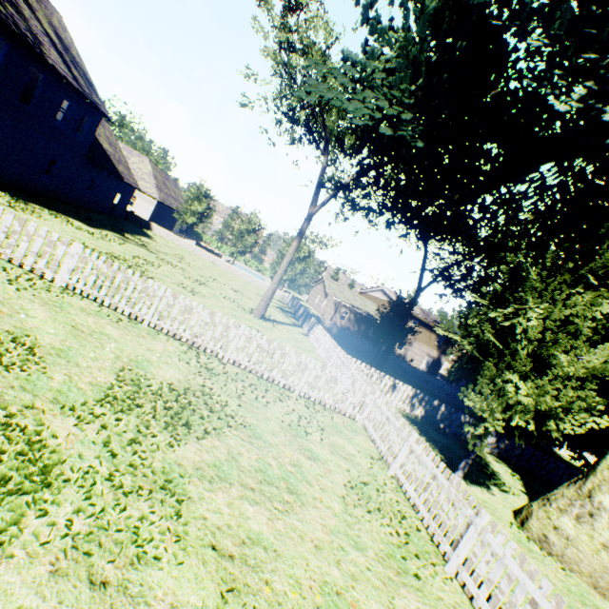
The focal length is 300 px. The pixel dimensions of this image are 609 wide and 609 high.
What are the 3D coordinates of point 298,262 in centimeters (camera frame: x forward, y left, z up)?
(3941, 80, 548)

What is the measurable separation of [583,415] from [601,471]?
8.89ft

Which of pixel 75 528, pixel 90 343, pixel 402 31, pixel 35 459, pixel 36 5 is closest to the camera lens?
pixel 75 528

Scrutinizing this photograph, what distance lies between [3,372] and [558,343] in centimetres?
1145

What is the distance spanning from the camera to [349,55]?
13.7 meters

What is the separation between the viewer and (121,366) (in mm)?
6273

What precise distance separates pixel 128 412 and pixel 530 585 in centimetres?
660

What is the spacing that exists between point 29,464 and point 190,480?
1.93 metres

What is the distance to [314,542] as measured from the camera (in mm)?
4551

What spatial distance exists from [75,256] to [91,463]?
6.51 metres

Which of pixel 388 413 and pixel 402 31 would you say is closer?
pixel 388 413

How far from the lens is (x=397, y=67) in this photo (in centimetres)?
1218

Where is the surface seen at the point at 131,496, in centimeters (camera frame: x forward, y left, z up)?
(377, 214, -237)

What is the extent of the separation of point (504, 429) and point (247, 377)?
7.26 m

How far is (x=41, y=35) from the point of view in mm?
16281

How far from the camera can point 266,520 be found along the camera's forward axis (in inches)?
177

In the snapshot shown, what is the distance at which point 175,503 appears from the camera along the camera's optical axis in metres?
3.98

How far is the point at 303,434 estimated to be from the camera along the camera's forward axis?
756cm

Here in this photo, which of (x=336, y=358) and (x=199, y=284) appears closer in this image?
(x=336, y=358)

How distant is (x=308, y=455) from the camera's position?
22.2 feet

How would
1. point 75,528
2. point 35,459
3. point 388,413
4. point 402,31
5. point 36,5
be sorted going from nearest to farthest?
point 75,528 < point 35,459 < point 388,413 < point 402,31 < point 36,5

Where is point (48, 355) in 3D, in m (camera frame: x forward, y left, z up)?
(5.44, 4.58, -0.91)

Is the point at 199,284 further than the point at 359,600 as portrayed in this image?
Yes
